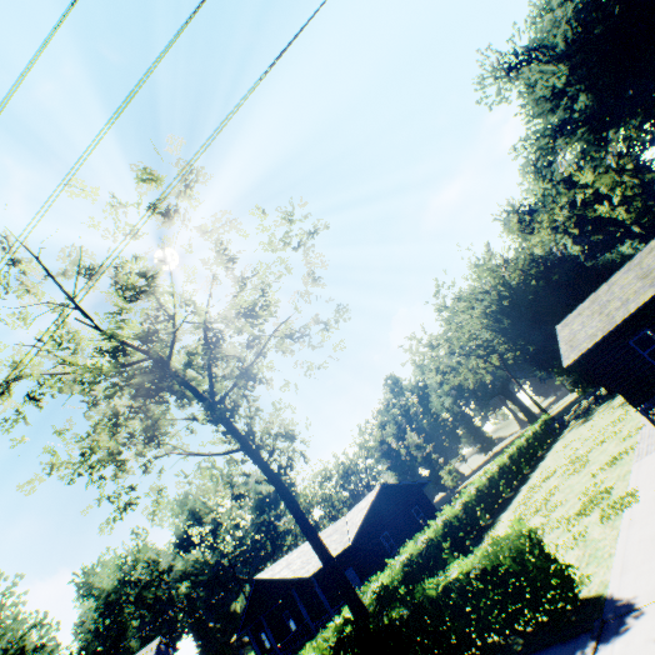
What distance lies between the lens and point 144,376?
56.8 feet

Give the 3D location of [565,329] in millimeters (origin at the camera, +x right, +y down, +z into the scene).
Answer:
(14184, 103, 22961)

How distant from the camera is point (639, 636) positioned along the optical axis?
6.94 meters

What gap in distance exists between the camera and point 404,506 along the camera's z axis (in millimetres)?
35199

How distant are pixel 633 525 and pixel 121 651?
312 feet

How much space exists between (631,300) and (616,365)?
322 centimetres

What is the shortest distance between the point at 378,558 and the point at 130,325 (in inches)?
972

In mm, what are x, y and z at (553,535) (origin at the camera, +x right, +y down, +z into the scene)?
(8802, 8089, 15237)

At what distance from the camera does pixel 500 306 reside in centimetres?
4484

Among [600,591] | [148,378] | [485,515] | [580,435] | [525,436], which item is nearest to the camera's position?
[600,591]

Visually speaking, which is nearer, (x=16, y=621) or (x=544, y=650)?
(x=544, y=650)

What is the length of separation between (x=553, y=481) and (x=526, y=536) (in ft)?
53.4

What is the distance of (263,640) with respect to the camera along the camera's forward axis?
38867 mm

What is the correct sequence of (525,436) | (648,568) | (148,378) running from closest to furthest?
(648,568) < (148,378) < (525,436)

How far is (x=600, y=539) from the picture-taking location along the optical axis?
38.7 feet

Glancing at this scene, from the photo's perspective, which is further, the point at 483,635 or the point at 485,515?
the point at 485,515

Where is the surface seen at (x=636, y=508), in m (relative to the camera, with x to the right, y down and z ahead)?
(9.49, 5.53, 11.82)

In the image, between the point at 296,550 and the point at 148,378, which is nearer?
the point at 148,378

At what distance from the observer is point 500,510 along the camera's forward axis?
28.0 m

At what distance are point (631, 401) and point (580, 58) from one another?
3223 cm

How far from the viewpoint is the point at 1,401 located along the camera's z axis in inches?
729

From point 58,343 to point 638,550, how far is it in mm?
20385

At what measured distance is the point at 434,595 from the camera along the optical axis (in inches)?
436
